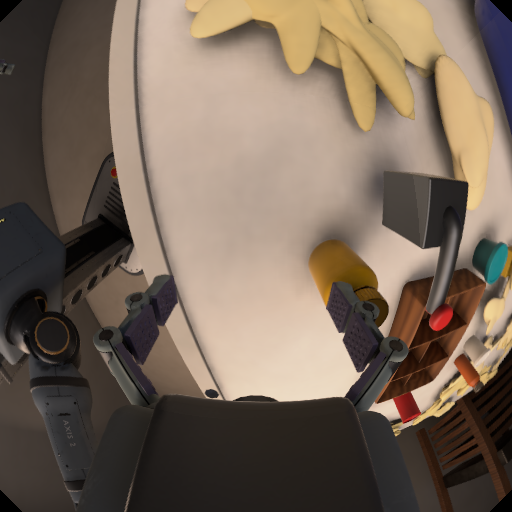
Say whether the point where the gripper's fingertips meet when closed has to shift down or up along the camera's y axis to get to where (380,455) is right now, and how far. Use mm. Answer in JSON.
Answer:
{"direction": "down", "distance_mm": 21}

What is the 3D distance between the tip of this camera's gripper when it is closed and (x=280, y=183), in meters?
0.111

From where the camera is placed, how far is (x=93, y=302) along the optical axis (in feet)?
4.003

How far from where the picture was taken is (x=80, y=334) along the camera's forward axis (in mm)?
1072

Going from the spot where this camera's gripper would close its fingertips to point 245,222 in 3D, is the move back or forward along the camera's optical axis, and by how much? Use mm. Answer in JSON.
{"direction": "forward", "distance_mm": 69}

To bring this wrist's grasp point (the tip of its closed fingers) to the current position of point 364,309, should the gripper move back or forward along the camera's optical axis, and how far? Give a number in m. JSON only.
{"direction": "back", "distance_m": 0.035}

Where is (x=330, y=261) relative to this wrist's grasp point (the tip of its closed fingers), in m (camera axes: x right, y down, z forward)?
(0.067, -0.020, 0.037)

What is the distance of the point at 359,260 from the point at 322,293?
0.140 feet

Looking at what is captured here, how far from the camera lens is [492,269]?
0.177 meters

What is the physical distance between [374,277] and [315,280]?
58 millimetres

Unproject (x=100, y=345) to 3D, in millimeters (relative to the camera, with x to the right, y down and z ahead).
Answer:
(-67, 39, 67)

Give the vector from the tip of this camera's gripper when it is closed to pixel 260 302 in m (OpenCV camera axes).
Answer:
(0.008, 0.031, 0.109)

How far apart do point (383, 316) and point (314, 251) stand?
99 mm

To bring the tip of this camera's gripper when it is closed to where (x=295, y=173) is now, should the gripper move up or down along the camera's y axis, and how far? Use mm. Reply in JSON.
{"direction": "up", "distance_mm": 104}

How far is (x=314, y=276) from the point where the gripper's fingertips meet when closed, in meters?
0.082

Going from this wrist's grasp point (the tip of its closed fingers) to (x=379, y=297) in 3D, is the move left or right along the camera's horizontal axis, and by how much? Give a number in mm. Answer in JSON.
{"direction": "right", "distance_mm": 89}

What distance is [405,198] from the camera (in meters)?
0.123

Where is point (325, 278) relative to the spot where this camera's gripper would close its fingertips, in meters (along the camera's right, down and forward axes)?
(0.060, -0.006, 0.030)

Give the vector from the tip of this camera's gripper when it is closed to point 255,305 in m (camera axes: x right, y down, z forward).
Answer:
(0.002, 0.035, 0.110)

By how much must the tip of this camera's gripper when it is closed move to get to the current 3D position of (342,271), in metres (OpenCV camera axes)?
(0.070, -0.013, 0.017)
